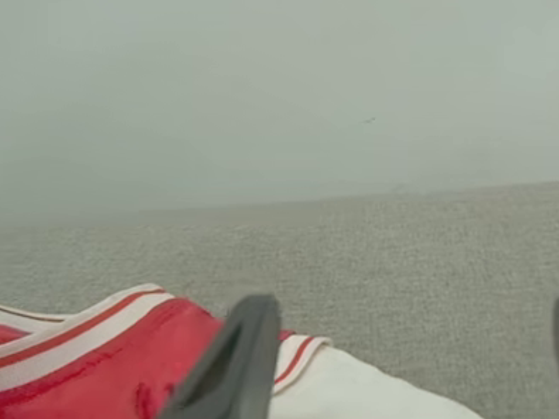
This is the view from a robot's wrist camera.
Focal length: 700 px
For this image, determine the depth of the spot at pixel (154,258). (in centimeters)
36.4 centimeters.
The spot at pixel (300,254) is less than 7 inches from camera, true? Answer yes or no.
No.
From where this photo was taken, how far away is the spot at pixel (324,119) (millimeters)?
582 millimeters.
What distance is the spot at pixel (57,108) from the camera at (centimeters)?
61.3 centimeters.
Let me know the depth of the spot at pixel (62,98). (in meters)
0.609 meters.
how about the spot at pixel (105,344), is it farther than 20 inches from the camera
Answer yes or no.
No.
